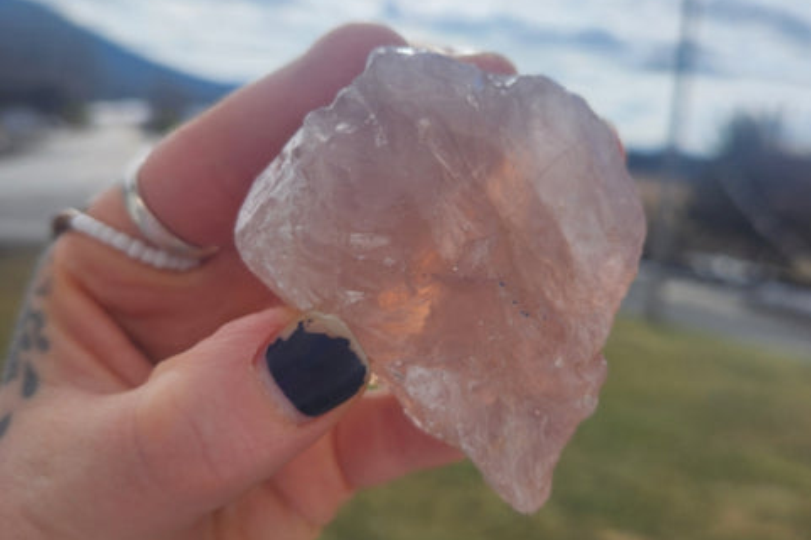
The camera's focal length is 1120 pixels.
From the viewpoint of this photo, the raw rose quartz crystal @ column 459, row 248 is sixteen centimetres away.
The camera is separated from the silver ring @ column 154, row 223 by eighteen centimetres.
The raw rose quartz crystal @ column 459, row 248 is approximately six centimetres in width.
